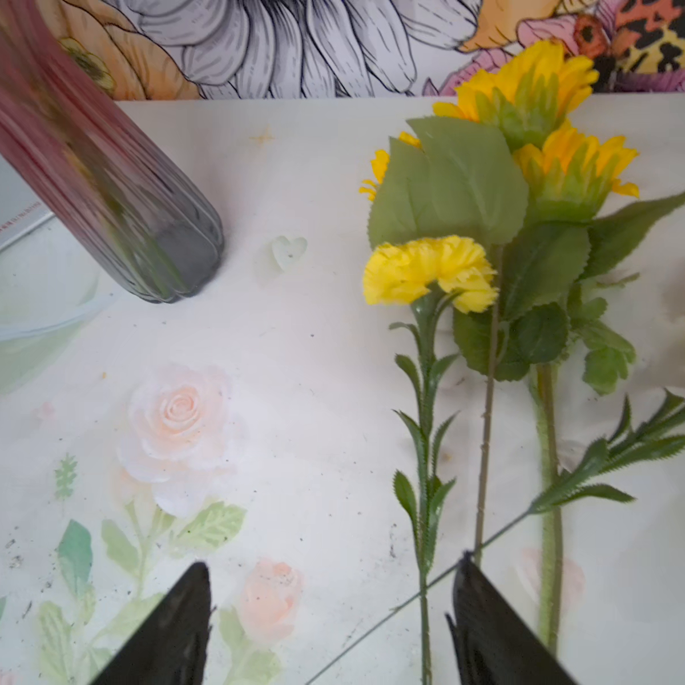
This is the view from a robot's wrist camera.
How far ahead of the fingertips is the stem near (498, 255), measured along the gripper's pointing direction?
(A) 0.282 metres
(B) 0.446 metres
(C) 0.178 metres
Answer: (C) 0.178 metres
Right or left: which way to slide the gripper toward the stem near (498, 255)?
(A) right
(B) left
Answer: (A) right
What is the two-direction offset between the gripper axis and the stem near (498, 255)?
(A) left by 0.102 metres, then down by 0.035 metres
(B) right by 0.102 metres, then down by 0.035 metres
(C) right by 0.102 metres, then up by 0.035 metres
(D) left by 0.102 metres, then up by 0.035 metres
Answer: (C) right by 0.102 metres, then up by 0.035 metres
